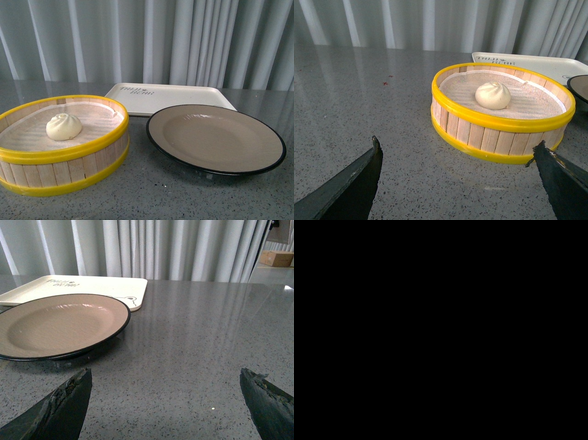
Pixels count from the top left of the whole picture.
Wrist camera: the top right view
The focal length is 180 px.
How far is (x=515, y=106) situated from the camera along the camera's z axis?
1.022 feet

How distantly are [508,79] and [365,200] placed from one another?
36.6 centimetres

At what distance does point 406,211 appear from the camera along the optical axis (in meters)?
0.178

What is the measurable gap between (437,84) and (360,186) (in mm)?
250

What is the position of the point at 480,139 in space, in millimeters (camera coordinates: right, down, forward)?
(49, 33, 227)

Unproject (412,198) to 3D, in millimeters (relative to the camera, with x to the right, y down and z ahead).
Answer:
(-29, 90, 190)

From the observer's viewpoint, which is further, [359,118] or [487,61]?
[487,61]

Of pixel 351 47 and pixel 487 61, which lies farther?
pixel 351 47

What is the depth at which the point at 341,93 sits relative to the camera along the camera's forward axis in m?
0.384

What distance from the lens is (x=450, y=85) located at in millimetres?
350

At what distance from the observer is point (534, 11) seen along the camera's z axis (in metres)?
0.646

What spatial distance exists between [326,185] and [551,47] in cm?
83.8

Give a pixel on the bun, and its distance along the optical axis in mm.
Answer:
[493, 95], 288 mm

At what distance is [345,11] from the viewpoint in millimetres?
668

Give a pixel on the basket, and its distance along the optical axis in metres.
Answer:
(500, 137), 0.216 metres

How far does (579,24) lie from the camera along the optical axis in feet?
2.113

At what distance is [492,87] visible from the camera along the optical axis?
29.2 cm

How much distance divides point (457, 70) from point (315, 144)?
270 mm

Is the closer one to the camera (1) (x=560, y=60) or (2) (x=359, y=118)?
(2) (x=359, y=118)
